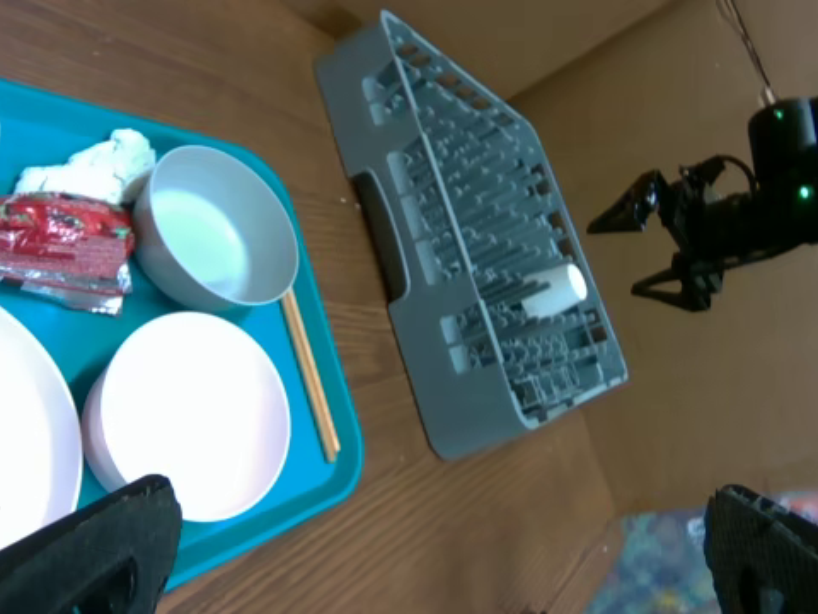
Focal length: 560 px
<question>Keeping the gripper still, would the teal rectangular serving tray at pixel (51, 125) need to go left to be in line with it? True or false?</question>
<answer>false</answer>
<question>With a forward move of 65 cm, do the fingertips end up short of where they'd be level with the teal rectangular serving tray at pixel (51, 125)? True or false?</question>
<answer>false</answer>
